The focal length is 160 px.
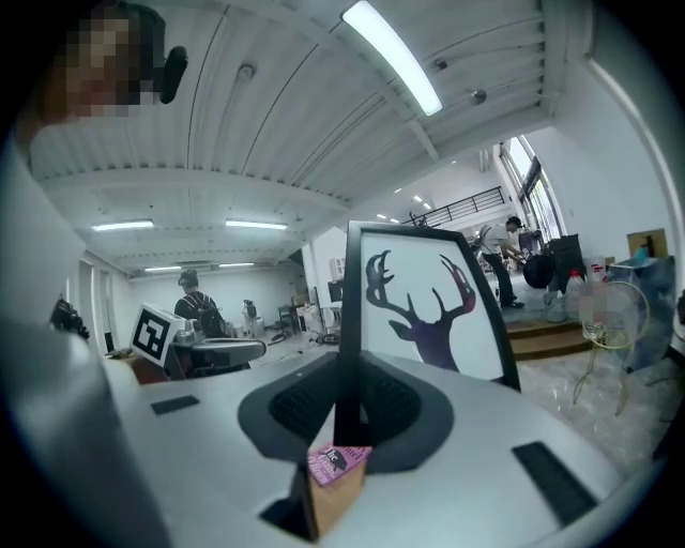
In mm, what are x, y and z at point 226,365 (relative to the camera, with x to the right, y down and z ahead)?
(-173, 134, 176)

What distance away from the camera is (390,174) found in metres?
2.56

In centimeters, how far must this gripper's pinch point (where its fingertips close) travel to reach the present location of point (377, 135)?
240.1

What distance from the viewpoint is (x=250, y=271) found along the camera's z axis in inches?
183.25

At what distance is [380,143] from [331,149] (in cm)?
67.4

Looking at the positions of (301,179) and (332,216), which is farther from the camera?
(332,216)

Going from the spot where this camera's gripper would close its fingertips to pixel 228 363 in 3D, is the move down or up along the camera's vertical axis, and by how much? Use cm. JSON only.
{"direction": "down", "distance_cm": 7.8}

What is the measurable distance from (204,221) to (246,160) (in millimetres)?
1825

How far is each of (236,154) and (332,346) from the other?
3489 mm

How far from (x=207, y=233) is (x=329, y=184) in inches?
114.24

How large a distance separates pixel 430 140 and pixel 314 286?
442.2cm

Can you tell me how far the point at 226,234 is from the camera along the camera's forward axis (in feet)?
10.57

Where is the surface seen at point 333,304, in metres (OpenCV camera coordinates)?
(-0.369, 0.791, 3.733)

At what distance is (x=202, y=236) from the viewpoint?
2.82m

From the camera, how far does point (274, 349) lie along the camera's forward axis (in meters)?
3.29

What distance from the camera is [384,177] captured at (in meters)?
2.64

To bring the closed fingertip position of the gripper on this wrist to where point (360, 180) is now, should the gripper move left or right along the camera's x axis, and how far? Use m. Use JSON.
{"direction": "right", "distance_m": 0.202}

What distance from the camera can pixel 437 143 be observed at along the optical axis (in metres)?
1.87

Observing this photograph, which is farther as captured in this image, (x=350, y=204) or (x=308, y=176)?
(x=350, y=204)

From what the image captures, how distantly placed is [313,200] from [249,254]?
302.6cm

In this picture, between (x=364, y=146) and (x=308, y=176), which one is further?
(x=308, y=176)

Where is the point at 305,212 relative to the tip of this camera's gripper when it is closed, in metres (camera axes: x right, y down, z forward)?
(-0.958, -1.352, 3.287)

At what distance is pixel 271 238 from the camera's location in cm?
410.3

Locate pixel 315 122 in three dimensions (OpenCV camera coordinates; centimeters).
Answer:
(-36.6, -160.3, 135.7)

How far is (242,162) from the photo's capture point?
1.59 m

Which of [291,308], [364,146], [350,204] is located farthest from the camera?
[291,308]

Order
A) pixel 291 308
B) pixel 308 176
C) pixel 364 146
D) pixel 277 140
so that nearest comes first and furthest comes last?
pixel 277 140 → pixel 364 146 → pixel 308 176 → pixel 291 308
